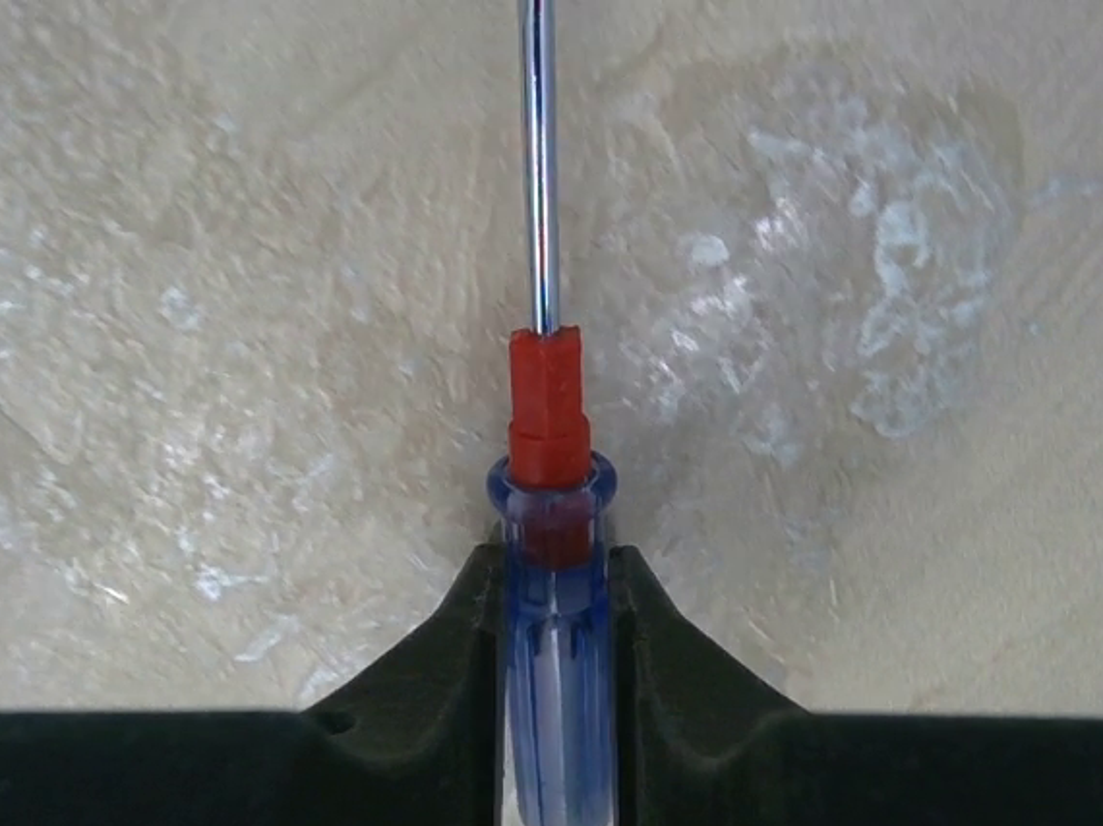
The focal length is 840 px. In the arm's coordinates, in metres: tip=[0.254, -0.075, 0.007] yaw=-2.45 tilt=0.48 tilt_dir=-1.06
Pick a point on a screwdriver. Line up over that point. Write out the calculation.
Screwdriver: at (550, 484)
Going straight down, the gripper lands at: (559, 563)
Offset right in the picture ~ -0.003 m
Offset up in the picture ~ 0.020 m
Picture right, in the arm's axes = (cos(yaw), sin(yaw)) = (cos(-2.45), sin(-2.45)) = (-0.770, -0.638)
Picture up, in the arm's axes = (-sin(yaw), cos(yaw)) = (0.638, -0.770)
Move = offset right * picture right + offset up * picture up = -0.003 * (-0.770, -0.638) + 0.020 * (0.638, -0.770) = (0.015, -0.013) m
Goal = tip + move = (0.254, -0.075) + (0.015, -0.013) = (0.269, -0.088) m
Length of the move = sqrt(0.015**2 + (-0.013)**2) = 0.01985 m
Lined up already (within 0.02 m)? 0.01985 < 0.02, so yes
